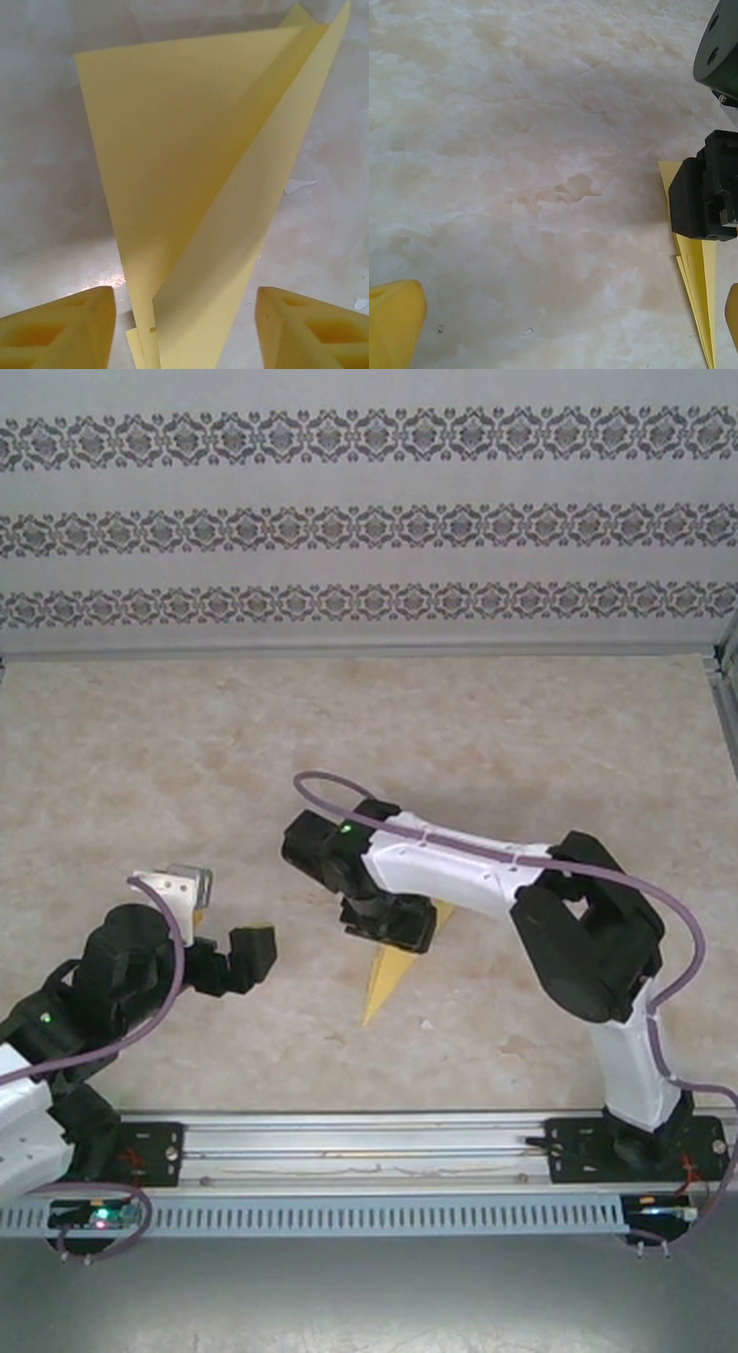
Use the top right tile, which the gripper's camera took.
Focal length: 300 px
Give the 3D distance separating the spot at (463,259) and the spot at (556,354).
93 millimeters
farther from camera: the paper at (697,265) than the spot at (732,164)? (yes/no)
Yes
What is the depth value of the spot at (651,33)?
470 millimeters
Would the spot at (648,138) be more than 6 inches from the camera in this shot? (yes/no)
Yes
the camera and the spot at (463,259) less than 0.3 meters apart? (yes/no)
Yes
